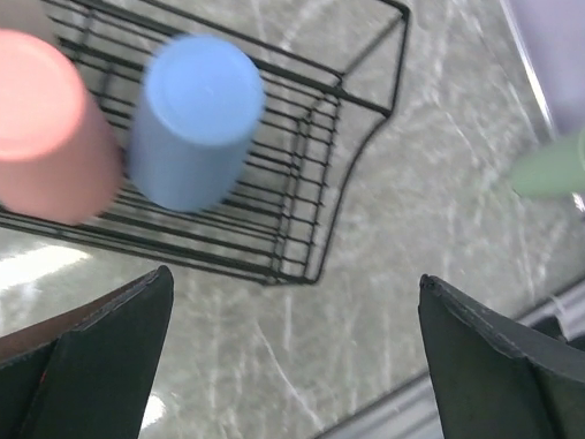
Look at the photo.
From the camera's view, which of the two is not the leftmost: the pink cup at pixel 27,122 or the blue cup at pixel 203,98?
the blue cup

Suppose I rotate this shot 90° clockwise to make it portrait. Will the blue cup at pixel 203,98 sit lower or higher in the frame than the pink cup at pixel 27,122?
lower

